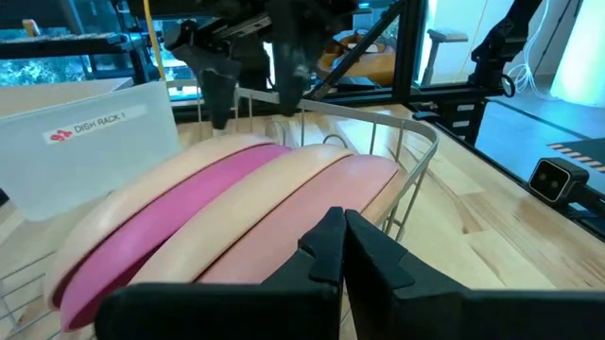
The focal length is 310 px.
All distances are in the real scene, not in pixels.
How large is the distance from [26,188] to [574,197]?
64.1cm

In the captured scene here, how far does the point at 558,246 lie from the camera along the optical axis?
1.131 feet

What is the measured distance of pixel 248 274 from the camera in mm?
109

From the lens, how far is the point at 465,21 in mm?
2441

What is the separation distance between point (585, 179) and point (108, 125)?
23.33 inches

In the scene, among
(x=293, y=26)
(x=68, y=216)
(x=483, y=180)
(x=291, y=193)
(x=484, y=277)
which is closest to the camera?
(x=291, y=193)

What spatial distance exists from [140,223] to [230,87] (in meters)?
0.18

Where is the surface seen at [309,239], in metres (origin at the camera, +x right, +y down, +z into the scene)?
(0.001, 0.017, 0.080)

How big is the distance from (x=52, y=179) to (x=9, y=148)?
0.160ft

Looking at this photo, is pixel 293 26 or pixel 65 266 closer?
pixel 65 266

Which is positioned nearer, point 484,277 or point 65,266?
point 65,266

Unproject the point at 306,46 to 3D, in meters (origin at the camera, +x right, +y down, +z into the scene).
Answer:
(0.001, -0.094, 0.227)

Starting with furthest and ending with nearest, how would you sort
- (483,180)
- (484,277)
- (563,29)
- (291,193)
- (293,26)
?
(563,29) → (483,180) → (484,277) → (293,26) → (291,193)

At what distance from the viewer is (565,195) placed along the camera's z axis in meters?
0.40

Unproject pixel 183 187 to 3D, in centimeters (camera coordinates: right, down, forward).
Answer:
(-5.7, 0.7, 14.4)

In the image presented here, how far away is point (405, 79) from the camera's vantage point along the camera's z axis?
760 mm

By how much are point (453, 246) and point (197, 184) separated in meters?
0.31

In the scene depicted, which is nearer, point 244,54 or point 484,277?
point 484,277

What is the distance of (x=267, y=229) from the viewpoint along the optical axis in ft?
0.39

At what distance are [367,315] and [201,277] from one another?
0.06 metres

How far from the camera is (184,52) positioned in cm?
25.5

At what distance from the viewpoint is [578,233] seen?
1.183ft

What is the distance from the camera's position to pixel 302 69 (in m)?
0.23
